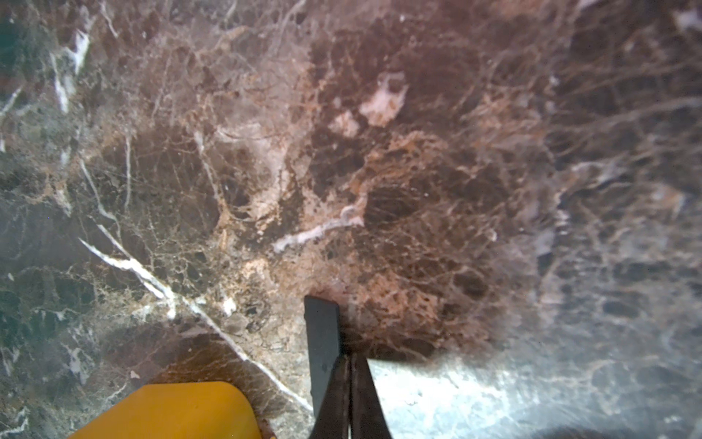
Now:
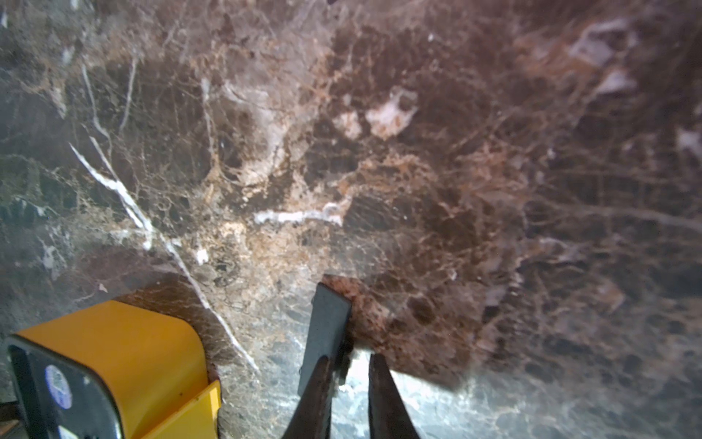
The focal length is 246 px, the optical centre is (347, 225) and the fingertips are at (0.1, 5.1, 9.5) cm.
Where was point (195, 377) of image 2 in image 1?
out of view
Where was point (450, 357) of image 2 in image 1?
[517, 325]
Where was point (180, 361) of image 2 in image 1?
[227, 429]
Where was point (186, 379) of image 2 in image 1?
out of view
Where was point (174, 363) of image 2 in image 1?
[224, 431]
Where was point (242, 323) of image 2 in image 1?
[285, 364]
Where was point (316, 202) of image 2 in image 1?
[331, 210]
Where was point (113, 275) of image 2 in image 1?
[143, 358]
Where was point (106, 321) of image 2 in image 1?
[141, 410]
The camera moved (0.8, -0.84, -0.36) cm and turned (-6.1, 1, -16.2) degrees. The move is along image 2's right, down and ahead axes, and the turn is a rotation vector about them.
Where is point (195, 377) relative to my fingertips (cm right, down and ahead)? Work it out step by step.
Match in image 1: out of view, so can't triangulate
Estimated depth: about 13.3 cm
Right of the camera: about -8.3 cm
Down from the camera: about 7.7 cm
From the fingertips = (right, down, depth) - fingertips = (-8.3, 7.7, 13.3) - (0.1, 5.1, 9.5) = (-8.4, 2.6, 3.8) cm
Would the fingertips close on that exact spot? no
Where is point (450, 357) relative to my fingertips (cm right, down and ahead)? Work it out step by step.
Match in image 1: (517, 325)
Lens distortion: small, but non-square pixels can throw off triangulation
Estimated depth: about 9.0 cm
Right of the camera: about 3.7 cm
Down from the camera: about 4.5 cm
From the fingertips = (right, down, depth) - fingertips = (3.7, 4.5, 9.0) - (0.1, 5.1, 9.5) = (3.6, -0.6, -0.5) cm
Would the fingertips close on that exact spot? maybe
